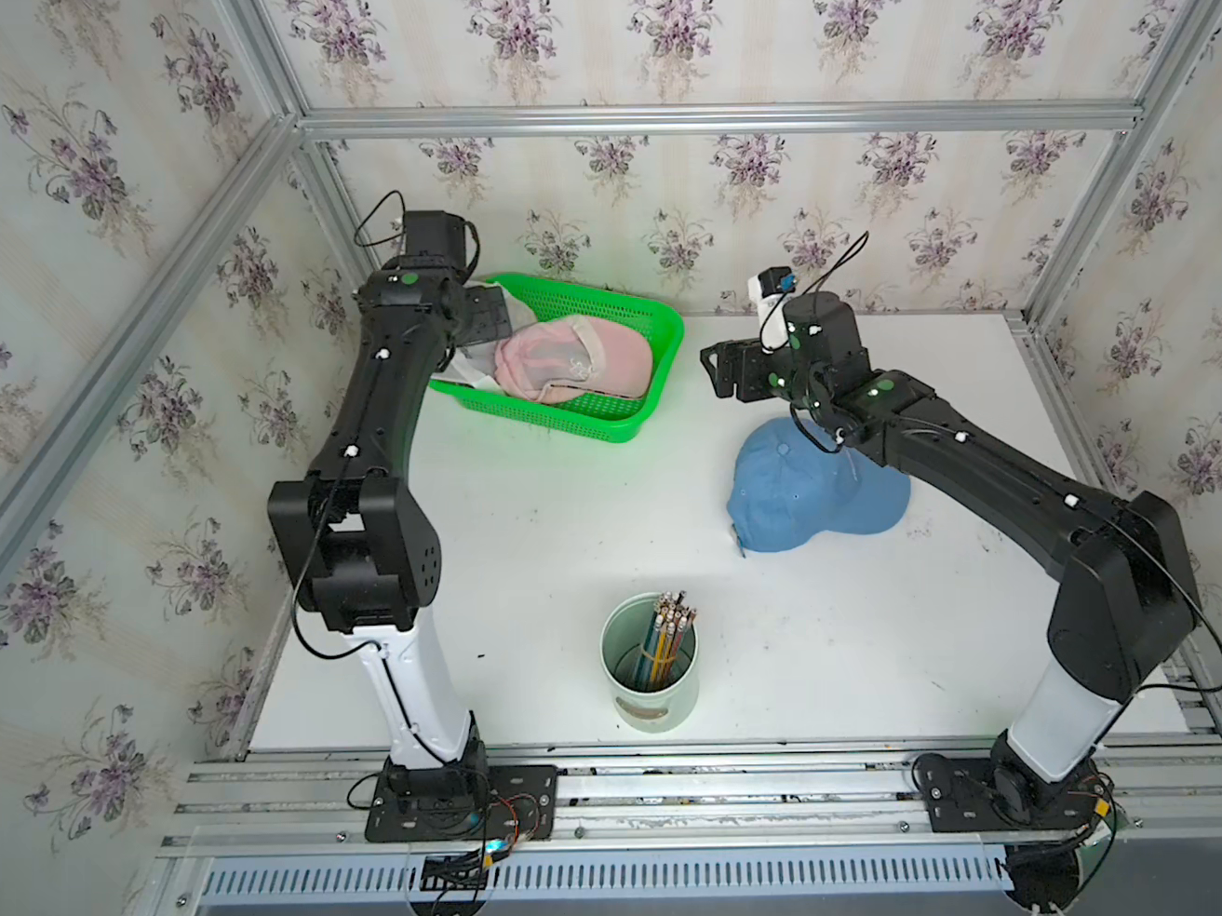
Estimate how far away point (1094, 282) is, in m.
1.131
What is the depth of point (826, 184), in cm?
109.0
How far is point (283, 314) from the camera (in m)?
0.960
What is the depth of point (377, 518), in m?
0.483
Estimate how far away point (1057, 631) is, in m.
0.494
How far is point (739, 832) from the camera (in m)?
0.735
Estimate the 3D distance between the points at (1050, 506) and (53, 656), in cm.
85.8
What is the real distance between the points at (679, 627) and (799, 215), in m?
0.707
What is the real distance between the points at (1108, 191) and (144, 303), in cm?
127.3
